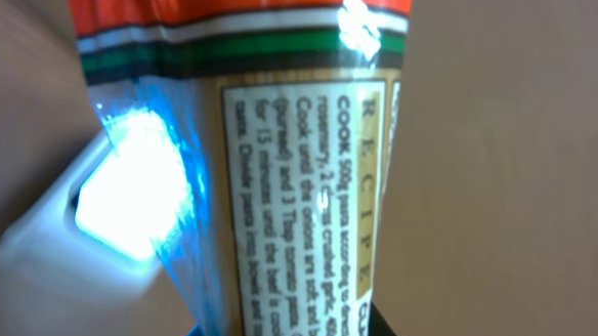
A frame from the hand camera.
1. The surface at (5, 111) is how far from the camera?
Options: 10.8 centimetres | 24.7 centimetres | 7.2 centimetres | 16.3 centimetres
24.7 centimetres
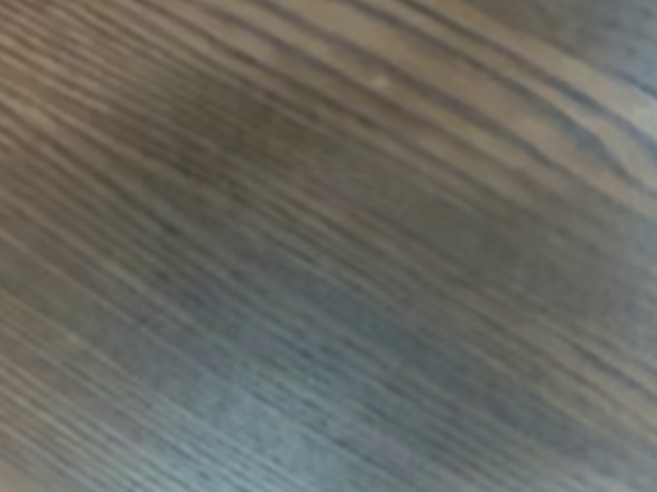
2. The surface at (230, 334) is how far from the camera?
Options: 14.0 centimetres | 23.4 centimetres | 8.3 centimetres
23.4 centimetres
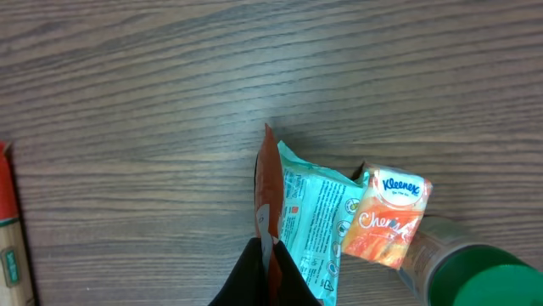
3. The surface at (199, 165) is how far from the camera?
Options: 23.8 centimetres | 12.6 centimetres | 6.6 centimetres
23.8 centimetres
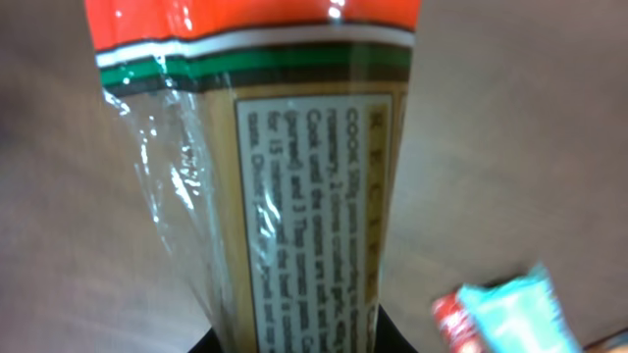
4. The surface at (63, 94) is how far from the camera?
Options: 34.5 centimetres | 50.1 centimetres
34.5 centimetres
